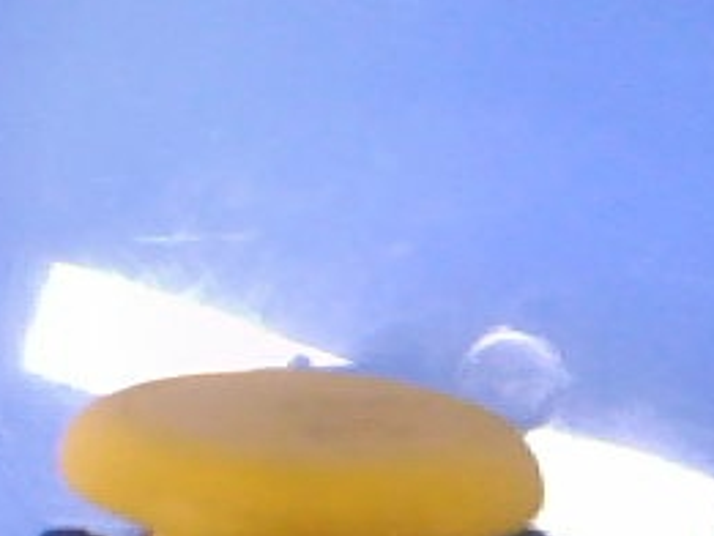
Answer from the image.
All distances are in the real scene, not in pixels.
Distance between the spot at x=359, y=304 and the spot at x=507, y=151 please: 3.3 cm
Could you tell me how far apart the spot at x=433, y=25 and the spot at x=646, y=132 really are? 3.7 cm
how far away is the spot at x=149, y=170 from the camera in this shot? 21.0 cm
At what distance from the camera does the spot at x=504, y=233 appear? 20.7 cm
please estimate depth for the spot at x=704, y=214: 20.6 cm
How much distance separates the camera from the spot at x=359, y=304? 20.7 cm
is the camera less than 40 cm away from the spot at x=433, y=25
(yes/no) Yes
